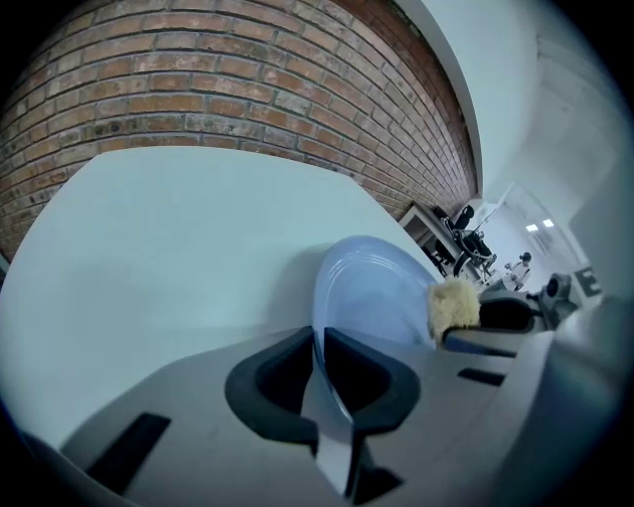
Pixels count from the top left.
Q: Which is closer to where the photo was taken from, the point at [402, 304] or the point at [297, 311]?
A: the point at [297, 311]
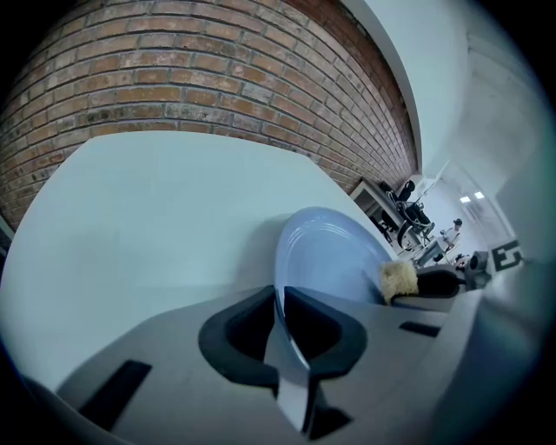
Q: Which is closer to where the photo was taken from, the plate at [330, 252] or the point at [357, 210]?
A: the plate at [330, 252]
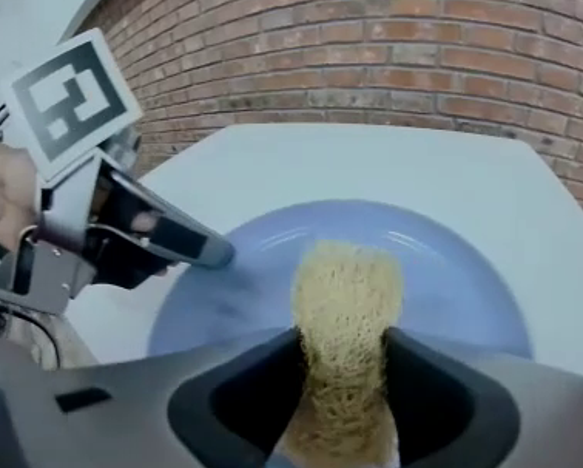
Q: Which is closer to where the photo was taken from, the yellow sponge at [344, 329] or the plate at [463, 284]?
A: the yellow sponge
